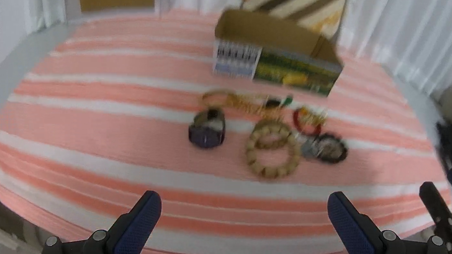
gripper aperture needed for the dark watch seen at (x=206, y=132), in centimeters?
My estimate is 5.4 cm.
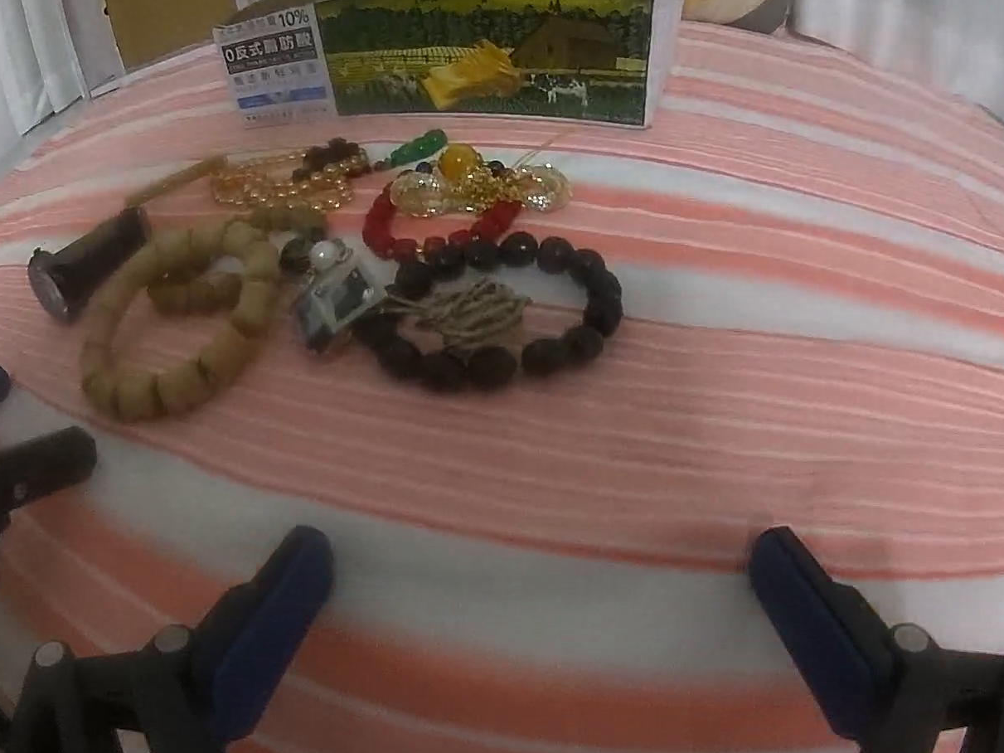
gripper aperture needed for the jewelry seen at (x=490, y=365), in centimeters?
My estimate is 8.1 cm.
